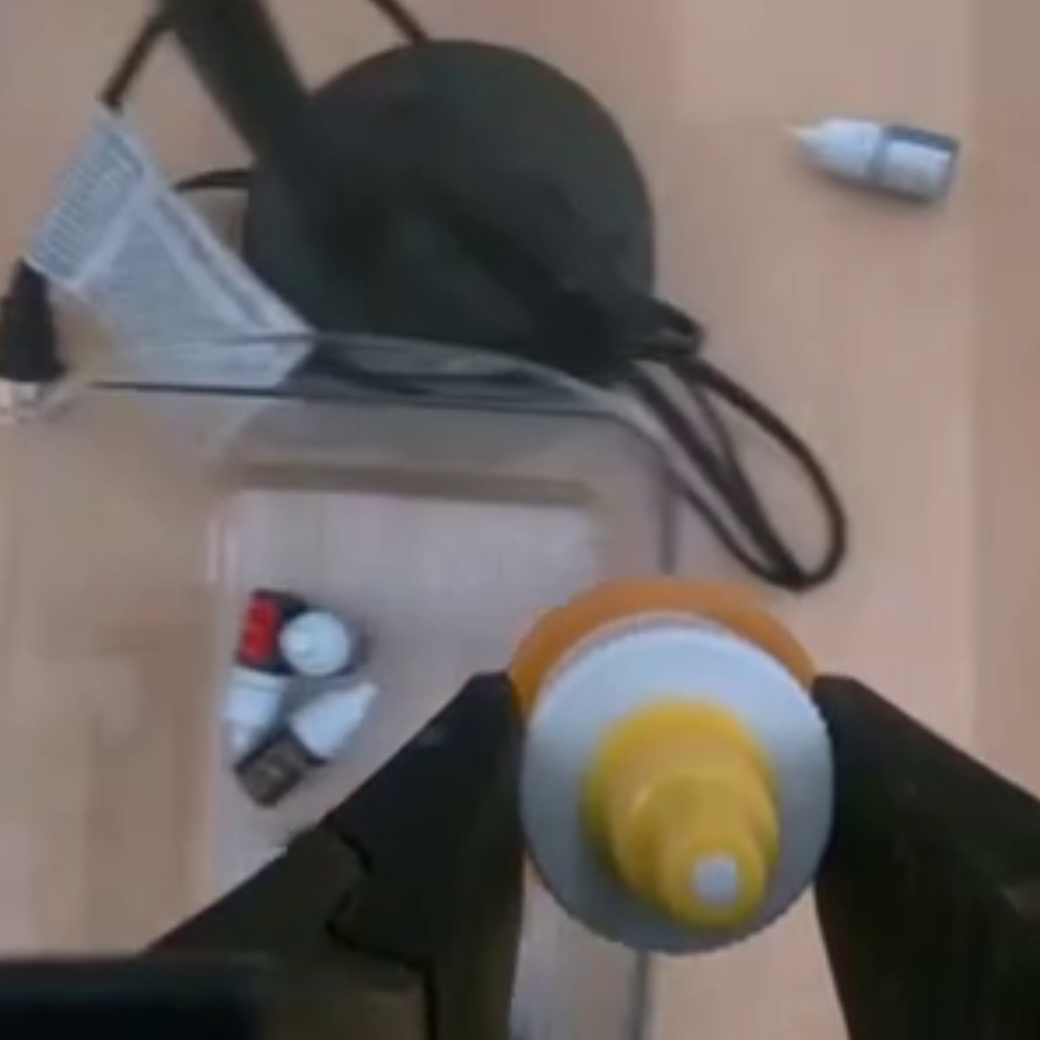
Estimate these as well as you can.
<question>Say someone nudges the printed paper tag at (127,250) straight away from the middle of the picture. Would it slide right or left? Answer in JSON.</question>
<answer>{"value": "left"}</answer>
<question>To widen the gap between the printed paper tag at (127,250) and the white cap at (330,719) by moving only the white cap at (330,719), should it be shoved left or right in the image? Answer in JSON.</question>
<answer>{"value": "right"}</answer>
